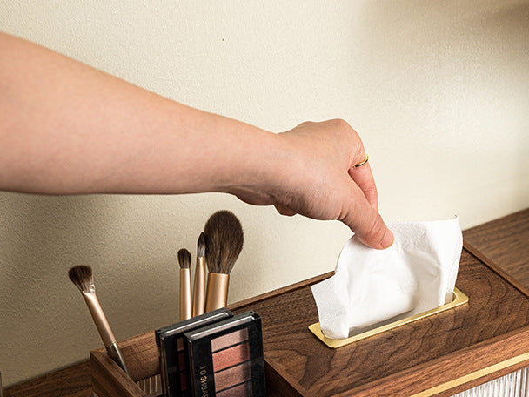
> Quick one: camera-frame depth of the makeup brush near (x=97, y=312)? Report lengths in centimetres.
101.3 cm
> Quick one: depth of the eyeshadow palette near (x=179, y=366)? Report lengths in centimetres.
97.3 cm
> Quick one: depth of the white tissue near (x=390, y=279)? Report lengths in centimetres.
106.0 cm
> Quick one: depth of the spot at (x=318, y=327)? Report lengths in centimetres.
106.5 cm
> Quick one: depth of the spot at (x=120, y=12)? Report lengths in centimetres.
110.6 cm
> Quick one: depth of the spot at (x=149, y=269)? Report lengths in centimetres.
122.1 cm
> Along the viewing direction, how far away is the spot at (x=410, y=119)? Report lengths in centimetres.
129.2 cm
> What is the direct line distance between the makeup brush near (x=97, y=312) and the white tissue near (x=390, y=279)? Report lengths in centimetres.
19.8 cm
